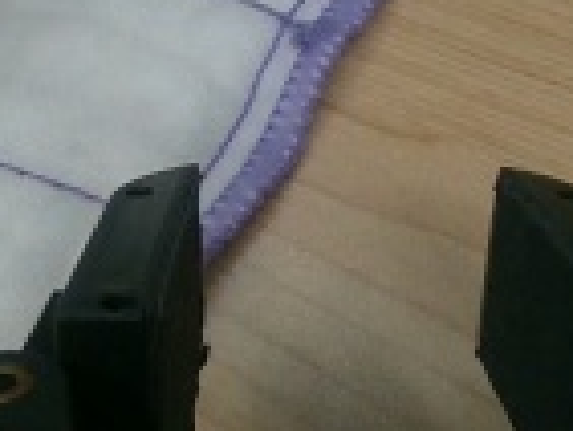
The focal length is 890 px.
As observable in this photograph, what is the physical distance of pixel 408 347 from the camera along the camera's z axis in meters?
0.13

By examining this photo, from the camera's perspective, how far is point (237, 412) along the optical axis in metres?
0.12

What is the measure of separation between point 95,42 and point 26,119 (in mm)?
20

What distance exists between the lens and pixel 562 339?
75 millimetres

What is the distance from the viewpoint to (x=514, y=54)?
153 mm

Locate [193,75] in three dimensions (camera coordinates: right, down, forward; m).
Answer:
(-0.016, -0.024, 0.152)

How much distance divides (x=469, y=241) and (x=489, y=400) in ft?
0.08

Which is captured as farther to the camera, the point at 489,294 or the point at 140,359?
the point at 489,294

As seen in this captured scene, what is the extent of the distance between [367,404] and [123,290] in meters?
0.06

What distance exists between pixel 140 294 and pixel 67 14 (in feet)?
0.33

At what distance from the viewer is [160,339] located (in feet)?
0.24

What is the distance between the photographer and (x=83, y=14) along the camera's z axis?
0.16m

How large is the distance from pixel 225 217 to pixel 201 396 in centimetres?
2.8

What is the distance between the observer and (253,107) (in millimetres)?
147

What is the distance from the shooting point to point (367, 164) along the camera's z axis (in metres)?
0.14

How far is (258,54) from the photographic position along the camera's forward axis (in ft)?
0.50

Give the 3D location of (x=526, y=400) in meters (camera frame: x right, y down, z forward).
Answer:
(0.022, 0.017, 0.083)

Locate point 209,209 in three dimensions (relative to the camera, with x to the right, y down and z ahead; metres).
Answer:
(-0.012, -0.001, 0.137)

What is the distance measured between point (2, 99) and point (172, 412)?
91 mm
